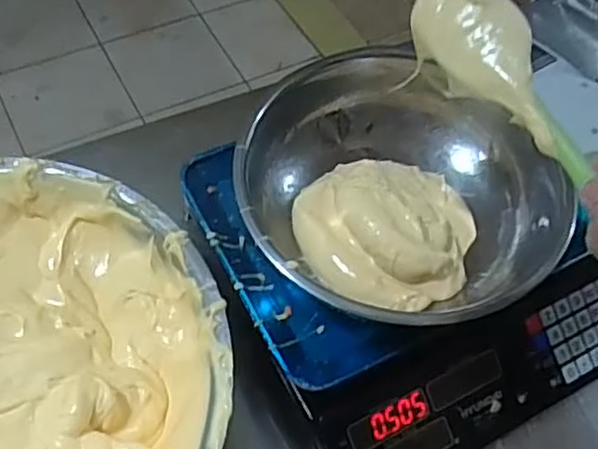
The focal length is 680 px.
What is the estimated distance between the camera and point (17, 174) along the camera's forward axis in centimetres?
57.1

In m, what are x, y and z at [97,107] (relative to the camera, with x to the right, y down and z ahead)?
(-0.520, -0.303, 1.748)

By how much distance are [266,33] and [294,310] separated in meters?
1.38

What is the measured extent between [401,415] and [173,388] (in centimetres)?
18.3

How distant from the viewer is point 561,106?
2.645 ft

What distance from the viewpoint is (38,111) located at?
5.648ft

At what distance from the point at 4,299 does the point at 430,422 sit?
363mm

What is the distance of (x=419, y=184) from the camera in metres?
0.60

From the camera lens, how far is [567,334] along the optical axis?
60.5 centimetres

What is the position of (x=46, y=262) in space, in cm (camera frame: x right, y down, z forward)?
(-21.7, 3.3, 58.0)

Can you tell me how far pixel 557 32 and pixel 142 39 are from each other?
48.59 inches

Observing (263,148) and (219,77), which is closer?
(263,148)

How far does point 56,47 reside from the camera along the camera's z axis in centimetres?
186.6

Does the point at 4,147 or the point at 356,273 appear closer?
the point at 356,273

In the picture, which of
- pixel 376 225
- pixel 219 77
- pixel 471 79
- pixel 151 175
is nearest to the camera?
pixel 471 79

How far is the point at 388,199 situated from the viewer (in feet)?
1.84

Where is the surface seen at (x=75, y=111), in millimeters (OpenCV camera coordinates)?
(-570, -288, 1730)

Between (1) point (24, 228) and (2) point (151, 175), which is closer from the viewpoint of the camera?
(1) point (24, 228)

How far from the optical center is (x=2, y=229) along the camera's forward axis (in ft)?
1.91

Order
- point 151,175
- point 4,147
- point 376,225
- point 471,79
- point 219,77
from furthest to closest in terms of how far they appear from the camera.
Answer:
1. point 219,77
2. point 4,147
3. point 151,175
4. point 376,225
5. point 471,79

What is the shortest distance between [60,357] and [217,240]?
15.4cm

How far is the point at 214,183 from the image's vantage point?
608mm

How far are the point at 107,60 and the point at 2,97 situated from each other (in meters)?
0.29
